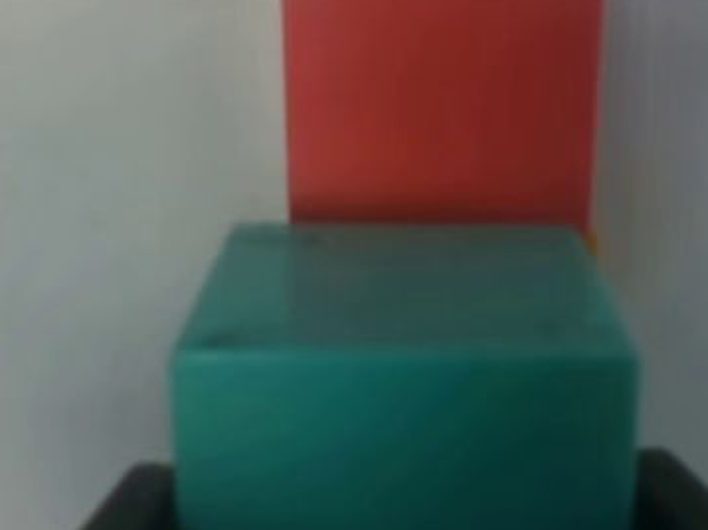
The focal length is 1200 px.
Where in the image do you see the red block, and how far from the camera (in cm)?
(443, 68), 15.0 cm

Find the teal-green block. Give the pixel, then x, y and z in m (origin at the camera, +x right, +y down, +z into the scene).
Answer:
(408, 424), at (0.005, 0.014, 0.106)

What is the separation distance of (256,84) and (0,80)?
0.04 metres

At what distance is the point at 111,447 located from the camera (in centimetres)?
20.2

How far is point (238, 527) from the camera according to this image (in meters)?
0.11

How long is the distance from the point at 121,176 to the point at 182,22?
0.03 metres

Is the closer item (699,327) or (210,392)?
(210,392)

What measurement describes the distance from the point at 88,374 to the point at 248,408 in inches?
3.87

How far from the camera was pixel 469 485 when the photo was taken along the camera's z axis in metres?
0.11

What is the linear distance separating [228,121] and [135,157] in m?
0.01

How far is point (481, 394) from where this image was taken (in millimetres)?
106

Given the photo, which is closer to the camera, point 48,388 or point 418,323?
point 418,323

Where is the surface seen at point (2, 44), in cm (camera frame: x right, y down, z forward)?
(-5.2, -3.3, 18.0)

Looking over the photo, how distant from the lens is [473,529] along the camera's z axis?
0.11 metres

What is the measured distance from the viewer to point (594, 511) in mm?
108

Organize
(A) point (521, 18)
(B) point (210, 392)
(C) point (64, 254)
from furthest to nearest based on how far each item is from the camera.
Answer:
(C) point (64, 254), (A) point (521, 18), (B) point (210, 392)

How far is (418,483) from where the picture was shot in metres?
0.11

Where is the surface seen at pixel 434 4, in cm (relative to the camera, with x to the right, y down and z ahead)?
(1.0, -3.2, 14.8)

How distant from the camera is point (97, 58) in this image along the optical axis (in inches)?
7.12
